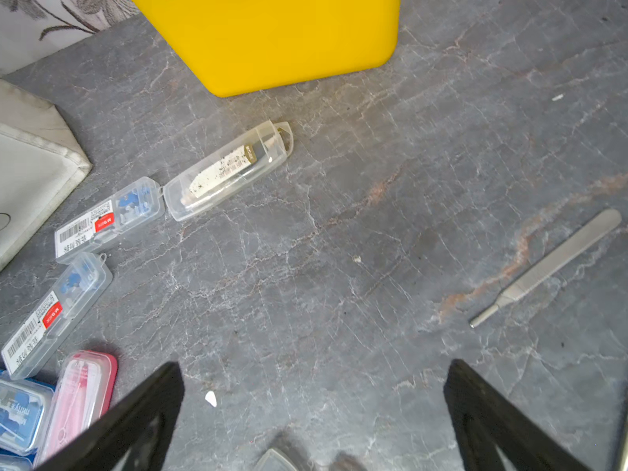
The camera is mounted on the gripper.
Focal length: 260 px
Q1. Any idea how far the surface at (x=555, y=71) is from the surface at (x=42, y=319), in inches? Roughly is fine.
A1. Around 20 inches

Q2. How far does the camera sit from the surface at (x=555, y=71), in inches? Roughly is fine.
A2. Around 9 inches

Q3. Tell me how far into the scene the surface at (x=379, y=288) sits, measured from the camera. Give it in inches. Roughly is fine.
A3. Around 8 inches

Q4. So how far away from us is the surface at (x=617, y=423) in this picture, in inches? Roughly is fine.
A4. Around 6 inches

